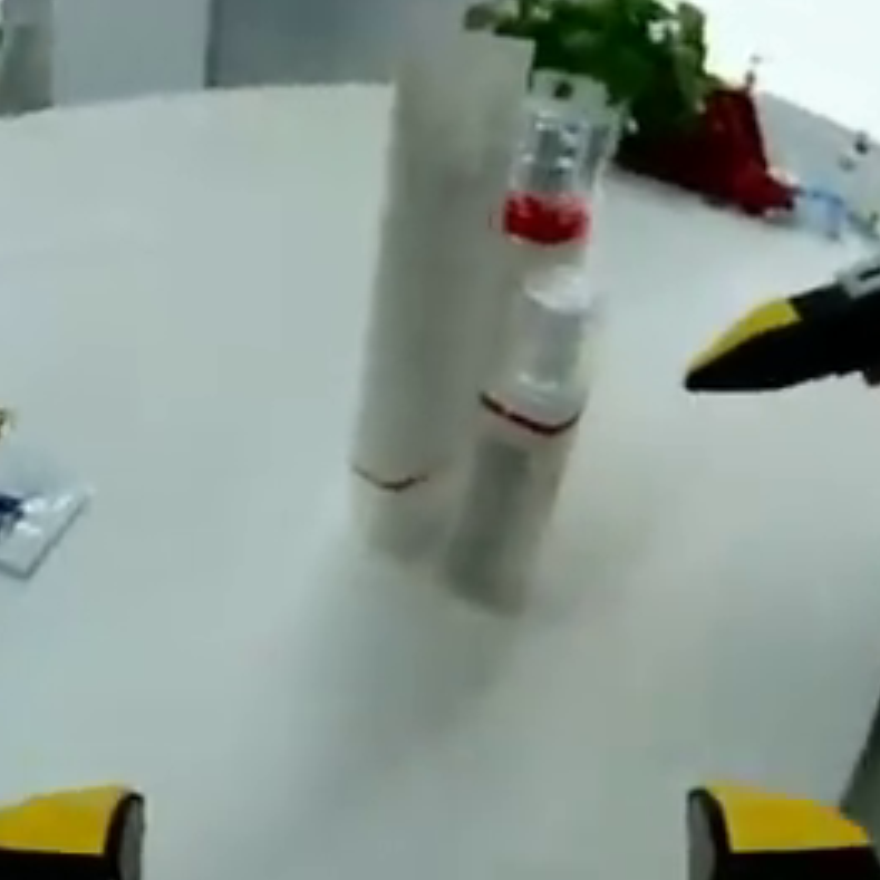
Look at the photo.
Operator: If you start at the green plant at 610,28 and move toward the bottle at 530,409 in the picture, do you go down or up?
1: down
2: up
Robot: 1
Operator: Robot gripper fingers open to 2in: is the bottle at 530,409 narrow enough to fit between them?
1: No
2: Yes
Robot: 2
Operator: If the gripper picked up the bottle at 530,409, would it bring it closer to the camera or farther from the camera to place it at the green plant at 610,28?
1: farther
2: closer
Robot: 1
